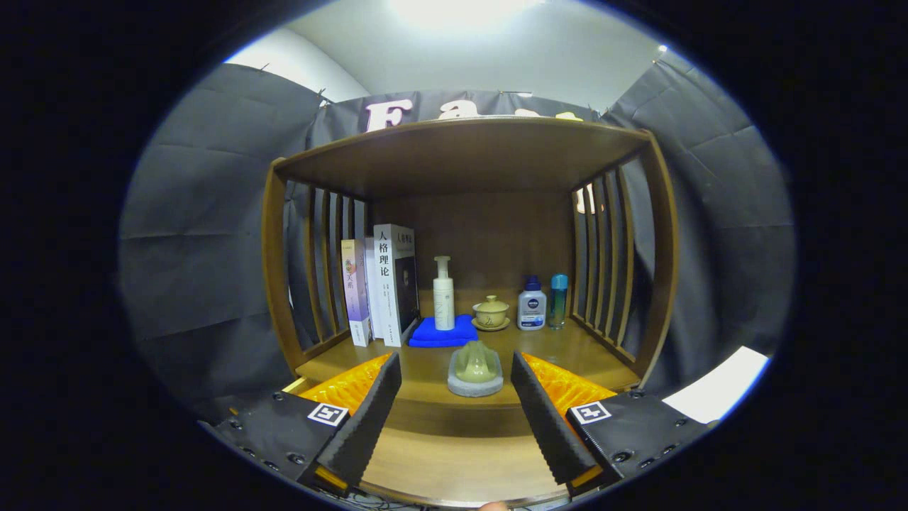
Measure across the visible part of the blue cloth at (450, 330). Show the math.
Real size ~ 12.6 cm
Edge pixels: (412, 334), (475, 329)
Size in pixels = sqrt((475 - 412)**2 + (334 - 329)**2) = 63 px
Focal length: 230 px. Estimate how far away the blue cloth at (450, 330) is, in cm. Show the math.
Depth = focal length * real size / size in pixels = 230 * 12.6 / 63 = 46.0 cm
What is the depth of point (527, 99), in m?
0.982
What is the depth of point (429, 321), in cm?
52.8
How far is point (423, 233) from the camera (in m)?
0.578
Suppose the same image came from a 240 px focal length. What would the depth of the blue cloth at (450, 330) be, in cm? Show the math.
Depth = focal length * real size / size in pixels = 240 * 12.6 / 63 = 48.0 cm
